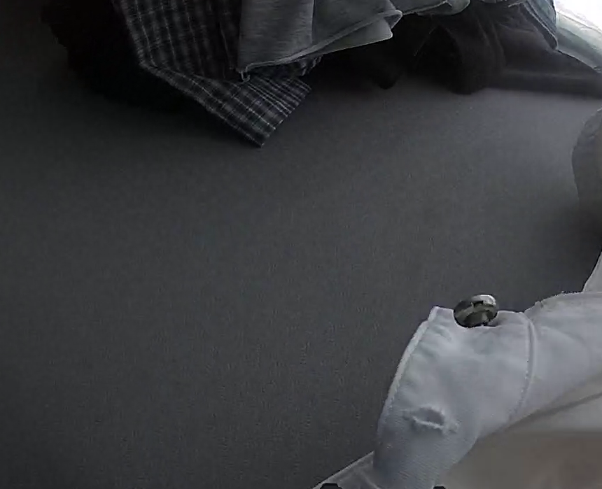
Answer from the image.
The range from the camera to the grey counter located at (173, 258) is 31.3 cm.
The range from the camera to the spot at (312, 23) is 34.7 cm.
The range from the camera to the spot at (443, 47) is 45.5 cm.
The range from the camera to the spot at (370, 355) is 27.3 cm.
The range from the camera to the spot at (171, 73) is 36.7 cm.
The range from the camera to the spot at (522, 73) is 50.7 cm.
